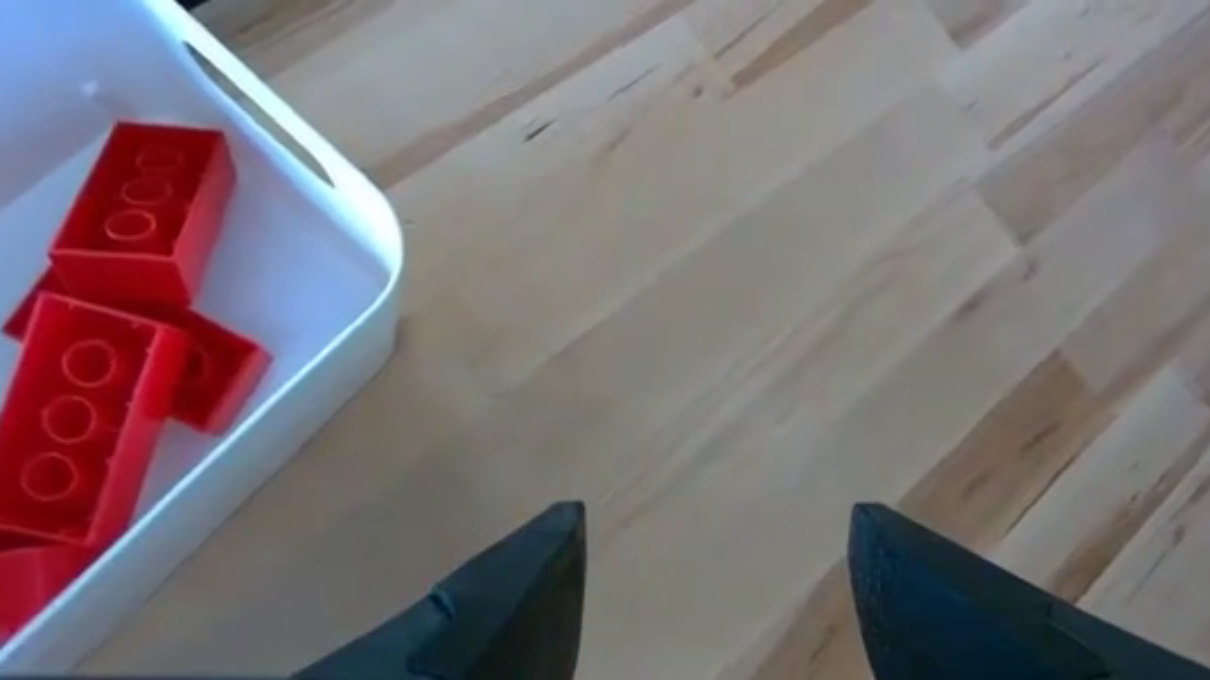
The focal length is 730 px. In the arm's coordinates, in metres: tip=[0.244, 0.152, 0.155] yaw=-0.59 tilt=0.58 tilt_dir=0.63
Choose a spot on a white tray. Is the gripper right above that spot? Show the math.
White tray: pixel (53, 68)
Where the gripper would land: (588, 550)
Offset right in the picture ~ -0.173 m
Offset up in the picture ~ 0.144 m
Picture right, in the arm's axes = (cos(yaw), sin(yaw)) = (cos(-0.59), sin(-0.59)) = (0.831, -0.556)
Picture up, in the arm's axes = (-sin(yaw), cos(yaw)) = (0.556, 0.831)
Move = offset right * picture right + offset up * picture up = -0.173 * (0.831, -0.556) + 0.144 * (0.556, 0.831) = (-0.064, 0.216) m
Goal = tip + move = (0.244, 0.152) + (-0.064, 0.216) = (0.180, 0.368) m
Length of the move = sqrt((-0.064)**2 + 0.216**2) = 0.225 m
Lined up (within 0.02 m)? 0.225 >= 0.02, so no
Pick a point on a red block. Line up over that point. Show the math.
Red block: pixel (102, 358)
Where the gripper would land: (588, 550)
Offset right in the picture ~ -0.147 m
Offset up in the picture ~ 0.053 m
Picture right, in the arm's axes = (cos(yaw), sin(yaw)) = (cos(-0.59), sin(-0.59)) = (0.831, -0.556)
Picture up, in the arm's axes = (-sin(yaw), cos(yaw)) = (0.556, 0.831)
Move = offset right * picture right + offset up * picture up = -0.147 * (0.831, -0.556) + 0.053 * (0.556, 0.831) = (-0.093, 0.126) m
Goal = tip + move = (0.244, 0.152) + (-0.093, 0.126) = (0.151, 0.278) m
Length of the move = sqrt((-0.093)**2 + 0.126**2) = 0.157 m
Already lined up (within 0.02 m)? 0.157 >= 0.02, so no
